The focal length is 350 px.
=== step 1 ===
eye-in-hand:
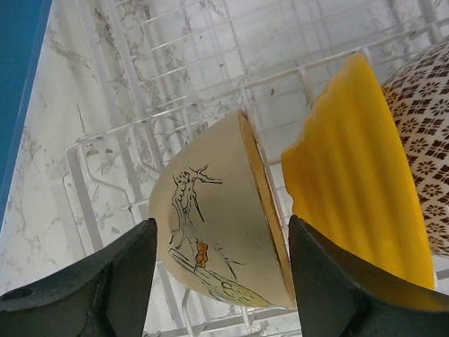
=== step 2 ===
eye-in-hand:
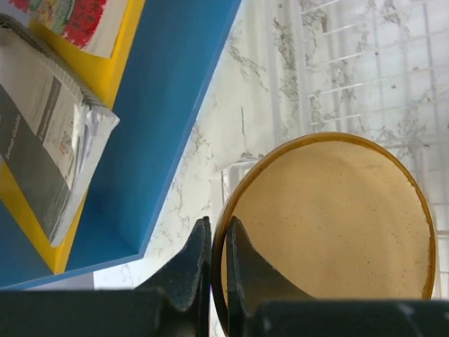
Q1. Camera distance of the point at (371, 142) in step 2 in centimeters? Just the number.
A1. 15.5

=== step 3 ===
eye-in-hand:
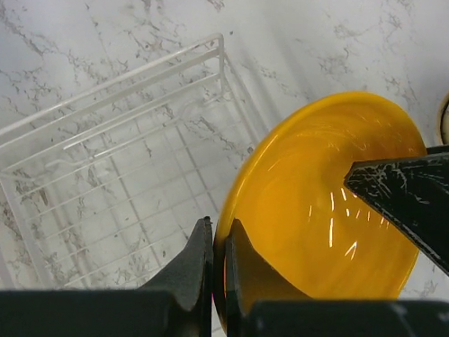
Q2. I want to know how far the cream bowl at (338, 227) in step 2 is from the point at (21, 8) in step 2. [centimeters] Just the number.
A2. 44.4

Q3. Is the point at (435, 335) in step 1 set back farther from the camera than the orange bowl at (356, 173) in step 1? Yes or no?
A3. no

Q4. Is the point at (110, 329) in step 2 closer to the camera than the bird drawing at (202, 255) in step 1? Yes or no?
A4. yes

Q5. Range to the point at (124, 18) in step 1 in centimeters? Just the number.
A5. 38.5

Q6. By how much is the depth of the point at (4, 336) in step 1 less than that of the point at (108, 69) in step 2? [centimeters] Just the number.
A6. 31.0

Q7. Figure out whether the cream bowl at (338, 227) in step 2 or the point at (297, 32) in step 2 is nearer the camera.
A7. cream bowl at (338, 227) in step 2

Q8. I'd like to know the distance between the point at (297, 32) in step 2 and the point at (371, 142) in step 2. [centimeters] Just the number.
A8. 27.0

